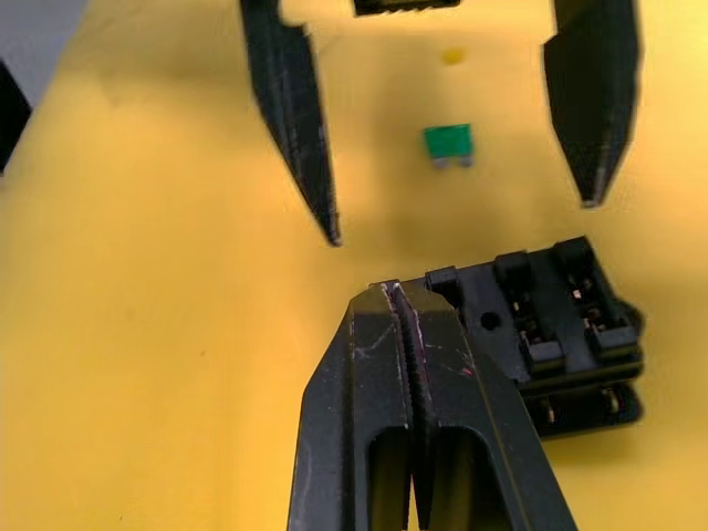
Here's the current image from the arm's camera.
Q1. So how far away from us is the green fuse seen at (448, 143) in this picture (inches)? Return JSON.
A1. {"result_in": 6.4}

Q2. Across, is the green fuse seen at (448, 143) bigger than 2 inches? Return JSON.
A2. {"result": false}

